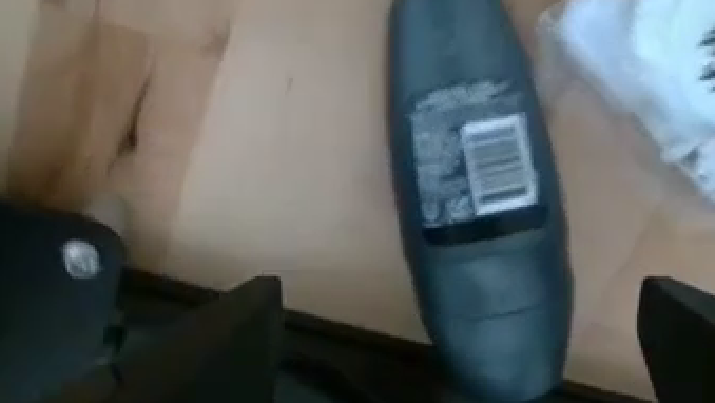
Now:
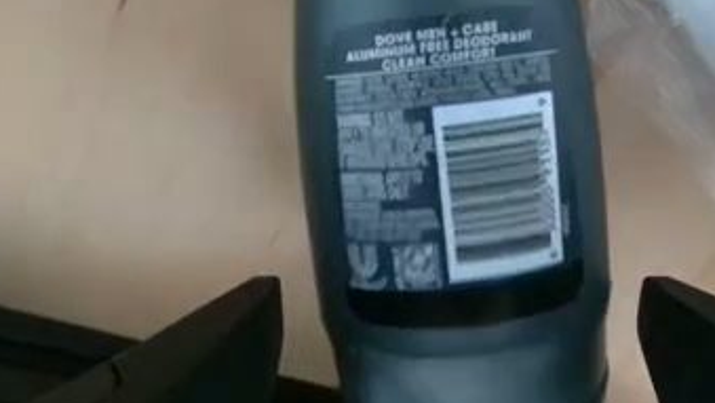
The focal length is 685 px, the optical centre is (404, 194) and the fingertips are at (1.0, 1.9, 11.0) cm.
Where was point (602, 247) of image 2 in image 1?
[558, 201]
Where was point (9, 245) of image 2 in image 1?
[209, 242]
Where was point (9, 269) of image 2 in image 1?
[207, 258]
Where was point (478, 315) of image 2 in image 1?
[493, 232]
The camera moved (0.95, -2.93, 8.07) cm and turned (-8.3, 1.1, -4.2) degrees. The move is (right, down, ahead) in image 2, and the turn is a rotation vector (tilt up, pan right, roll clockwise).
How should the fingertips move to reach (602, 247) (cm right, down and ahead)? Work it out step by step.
Match in image 1: (558, 201)
Lens distortion: small
Corrected for the turn = (558, 201) rotated by (8.3, -1.1, 4.2) degrees = (548, 112)
Disparity in y = 112 − 247 = -135 px
Pixels from centre = 112 − 194 = -82 px
Depth = (focal length × move down − pixels from centre × move ahead) ÷ disparity = (685 × (-2.93) − (-82) × 8.07) ÷ (-135) = (-2007.05 − (-661.74)) ÷ (-135) = -1345.31 ÷ (-135) = 10.0 cm
Right of the camera = (x − centre x) × depth ÷ focal length = (602 − 404) × 10.0 ÷ 685 = 2.9 cm
Down from the camera = (y − centre y) × depth ÷ focal length = (247 − 194) × 10.0 ÷ 685 = 0.8 cm
From the fingertips = (right, down, depth) − fingertips = (2.9, 0.8, 10.0) − (1.0, 1.9, 11.0) = (1.9, -1.1, -1.0) cm
Is that point where the fingertips would close? maybe
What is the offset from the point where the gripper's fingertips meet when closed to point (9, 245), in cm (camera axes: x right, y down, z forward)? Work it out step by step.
Match in image 1: (209, 242)
Lens distortion: small
Corrected for the turn = (209, 242) rotated by (8.3, -1.1, 4.2) degrees = (195, 128)
Disparity in x = 195 − 9 = 186 px
Pixels from centre = 195 − 404 = -209 px
Depth = (focal length × move right − pixels from centre × move ahead) ÷ disparity = (685 × 0.95 − (-209) × 8.07) ÷ 186 = (650.75 − (-1686.63)) ÷ 186 = 2337.38 ÷ 186 = 12.6 cm
Right of the camera = (x − centre x) × depth ÷ focal length = (9 − 404) × 12.6 ÷ 685 = -7.3 cm
Down from the camera = (y − centre y) × depth ÷ focal length = (245 − 194) × 12.6 ÷ 685 = 0.9 cm
From the fingertips = (right, down, depth) − fingertips = (-7.3, 0.9, 12.6) − (1.0, 1.9, 11.0) = (-8.3, -1.0, 1.6) cm
Is that point where the fingertips would close? no
